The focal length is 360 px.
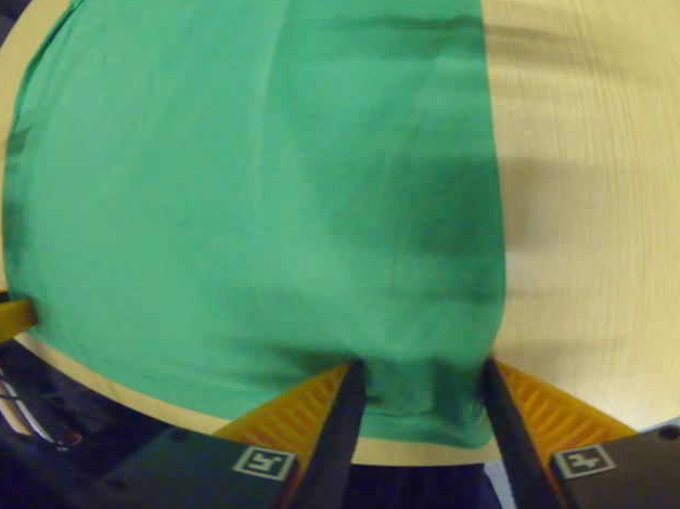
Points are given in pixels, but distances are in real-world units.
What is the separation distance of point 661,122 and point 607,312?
0.110 meters

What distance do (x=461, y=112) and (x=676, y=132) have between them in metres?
0.115

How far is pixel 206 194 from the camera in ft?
0.488

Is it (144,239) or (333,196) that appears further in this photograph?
(144,239)

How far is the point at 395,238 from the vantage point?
0.134 meters

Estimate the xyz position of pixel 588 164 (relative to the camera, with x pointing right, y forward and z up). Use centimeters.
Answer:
(10.3, 11.4, 4.2)

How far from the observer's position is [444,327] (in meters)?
0.135

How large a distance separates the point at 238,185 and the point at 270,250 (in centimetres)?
3.5

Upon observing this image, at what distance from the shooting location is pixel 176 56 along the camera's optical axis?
5.78 inches

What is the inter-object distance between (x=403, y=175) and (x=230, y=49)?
0.114 metres

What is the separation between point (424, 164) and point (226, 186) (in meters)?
0.086

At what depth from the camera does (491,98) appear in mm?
120

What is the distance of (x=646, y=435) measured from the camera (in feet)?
0.182

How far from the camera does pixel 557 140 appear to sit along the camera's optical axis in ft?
0.381

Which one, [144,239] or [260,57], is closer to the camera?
[260,57]

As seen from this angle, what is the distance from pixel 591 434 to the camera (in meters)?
0.071

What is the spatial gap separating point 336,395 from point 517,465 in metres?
0.067

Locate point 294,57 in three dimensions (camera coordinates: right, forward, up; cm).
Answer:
(-2.6, 13.3, 9.7)

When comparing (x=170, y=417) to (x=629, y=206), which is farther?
(x=170, y=417)

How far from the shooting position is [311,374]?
14.9 centimetres

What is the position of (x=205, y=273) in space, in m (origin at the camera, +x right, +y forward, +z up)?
(-0.063, 0.153, -0.011)
